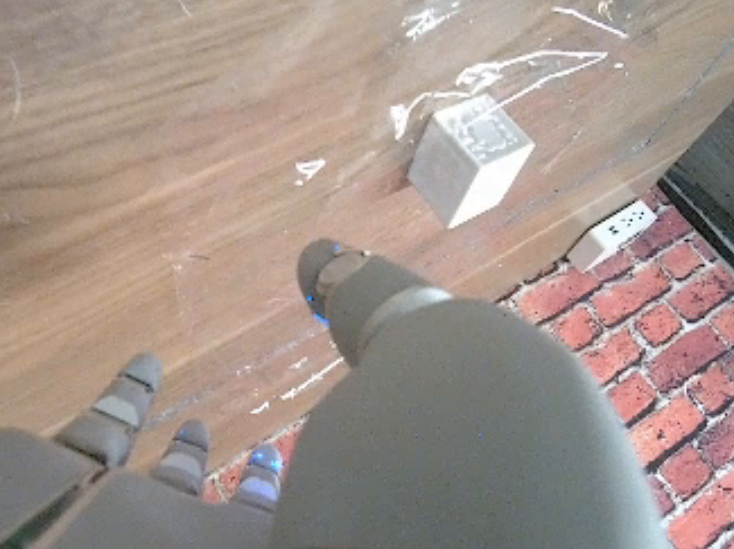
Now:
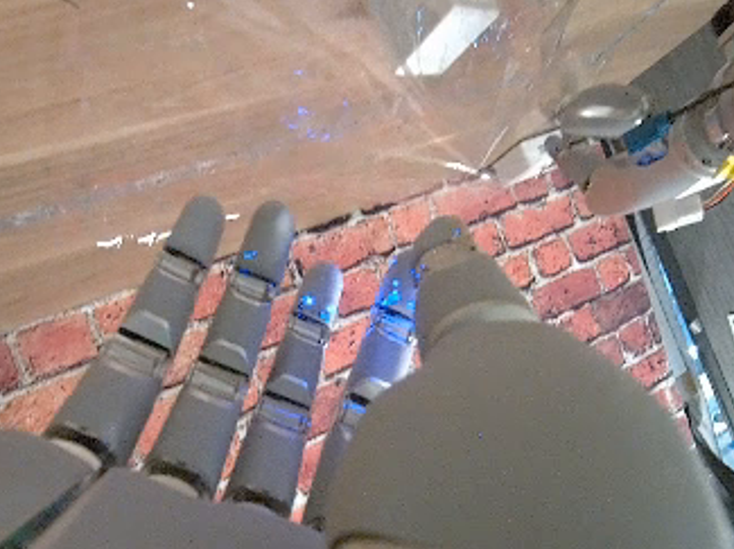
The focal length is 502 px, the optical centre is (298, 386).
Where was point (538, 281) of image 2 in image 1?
[649, 352]
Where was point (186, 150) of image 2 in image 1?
[289, 327]
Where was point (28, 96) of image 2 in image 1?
[172, 326]
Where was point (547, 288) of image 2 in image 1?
[662, 356]
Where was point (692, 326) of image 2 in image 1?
out of view
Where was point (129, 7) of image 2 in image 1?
[243, 246]
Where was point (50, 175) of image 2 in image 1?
[186, 376]
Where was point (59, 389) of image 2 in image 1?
out of view
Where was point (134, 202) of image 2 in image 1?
[249, 377]
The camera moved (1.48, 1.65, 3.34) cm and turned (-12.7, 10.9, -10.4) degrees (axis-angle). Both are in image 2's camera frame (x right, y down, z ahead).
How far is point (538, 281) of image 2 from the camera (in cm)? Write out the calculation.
In image 1: (649, 352)
Lens distortion: small, but non-square pixels can throw off triangulation
Estimated depth ≈ 93.2 cm
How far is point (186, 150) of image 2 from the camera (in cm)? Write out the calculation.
In image 1: (289, 327)
Lens distortion: small, but non-square pixels can throw off triangulation
Estimated depth ≈ 42.1 cm
